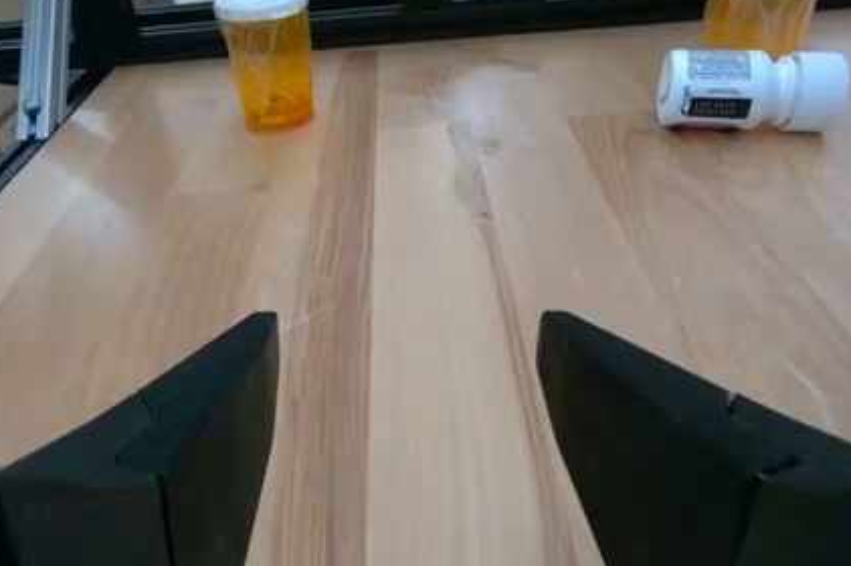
If the arm slides the white cap at (267, 1) to the right in the image, does that move it away from or toward the white bottle at (730, 89)? Answer: toward
Scanning sideways across the image, starting from which edge, left or right, would the white bottle at (730, 89) turn up sooner? Answer: right
